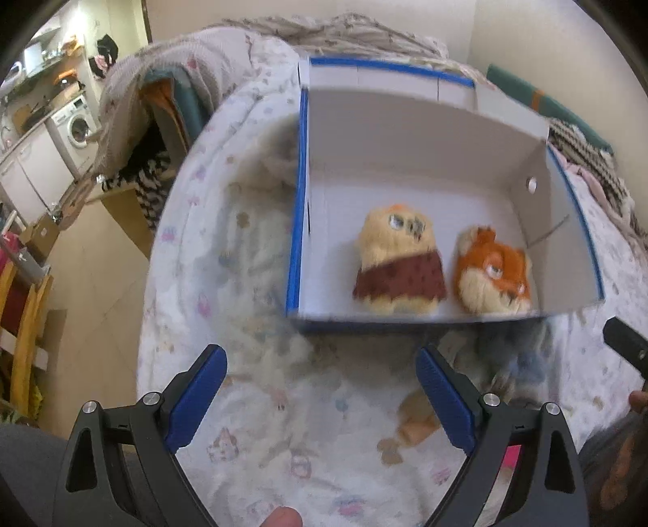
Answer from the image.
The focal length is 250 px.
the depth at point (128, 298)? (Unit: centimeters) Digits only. 80.9
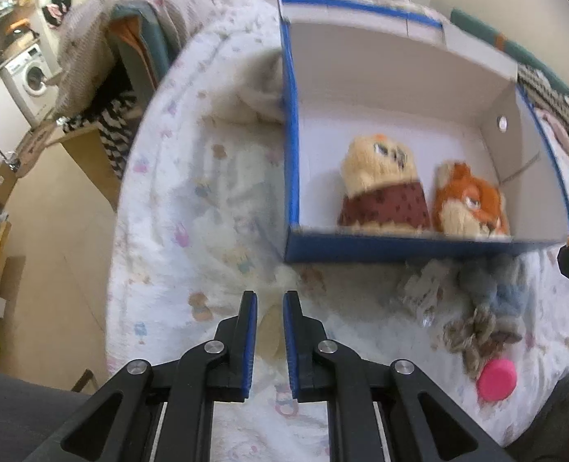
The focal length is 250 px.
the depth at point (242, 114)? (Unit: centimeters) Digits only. 32.1
